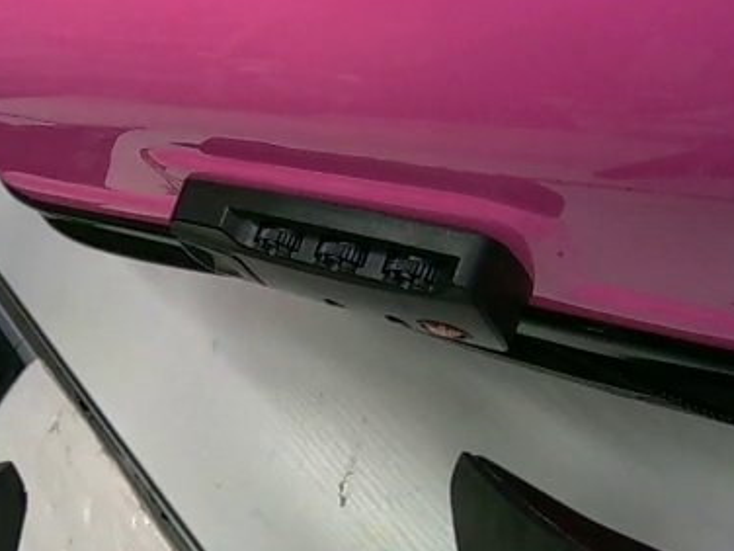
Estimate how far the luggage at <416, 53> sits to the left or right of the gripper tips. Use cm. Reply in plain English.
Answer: To be in line with the luggage at <416, 53>, the fingertips should slide 3 cm to the right.
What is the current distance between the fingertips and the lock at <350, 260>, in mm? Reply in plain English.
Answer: Measured at the fingertips, my distance to the lock at <350, 260> is 48 mm.
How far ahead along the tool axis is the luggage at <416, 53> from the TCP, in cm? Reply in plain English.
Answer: Measured along the approach axis, the fingertips are short of the luggage at <416, 53> by 4 cm.
